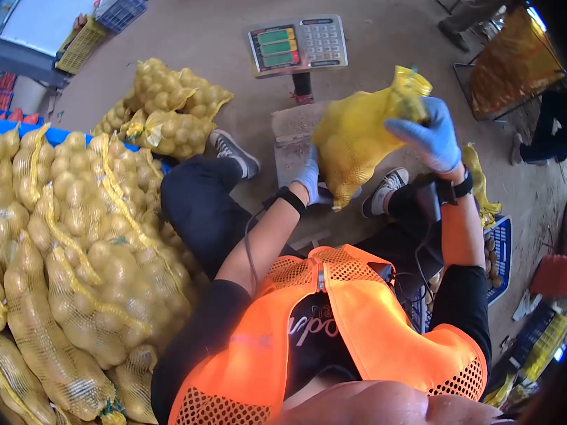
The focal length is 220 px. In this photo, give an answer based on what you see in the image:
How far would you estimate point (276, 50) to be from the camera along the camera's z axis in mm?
436

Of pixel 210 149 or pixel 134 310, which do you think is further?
pixel 210 149

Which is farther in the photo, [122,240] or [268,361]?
[122,240]

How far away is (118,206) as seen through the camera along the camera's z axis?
43.0cm

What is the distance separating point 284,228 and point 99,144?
1.830ft

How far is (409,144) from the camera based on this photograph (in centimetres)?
20.6

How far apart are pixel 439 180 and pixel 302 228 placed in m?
0.657

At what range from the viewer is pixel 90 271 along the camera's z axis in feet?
0.917

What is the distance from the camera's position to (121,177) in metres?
0.504

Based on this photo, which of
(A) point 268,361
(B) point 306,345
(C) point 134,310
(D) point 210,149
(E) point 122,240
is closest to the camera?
(A) point 268,361

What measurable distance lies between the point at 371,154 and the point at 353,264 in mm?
204

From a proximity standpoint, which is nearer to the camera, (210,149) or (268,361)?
(268,361)

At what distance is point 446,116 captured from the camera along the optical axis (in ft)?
0.587

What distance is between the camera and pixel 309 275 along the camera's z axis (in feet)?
1.042

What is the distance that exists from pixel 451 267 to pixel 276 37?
61.8 cm

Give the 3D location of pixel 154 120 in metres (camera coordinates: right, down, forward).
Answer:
(-0.463, -0.334, 0.641)

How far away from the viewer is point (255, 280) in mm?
395

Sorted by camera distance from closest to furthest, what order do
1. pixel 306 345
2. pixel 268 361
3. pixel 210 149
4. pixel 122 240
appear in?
pixel 268 361, pixel 306 345, pixel 122 240, pixel 210 149

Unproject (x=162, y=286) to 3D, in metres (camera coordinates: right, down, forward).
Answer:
(-0.280, 0.179, 0.434)

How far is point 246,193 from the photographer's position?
0.891 m

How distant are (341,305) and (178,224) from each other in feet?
1.203

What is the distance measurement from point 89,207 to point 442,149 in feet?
2.012

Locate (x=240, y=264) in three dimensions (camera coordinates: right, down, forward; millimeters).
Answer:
(-80, 99, 400)
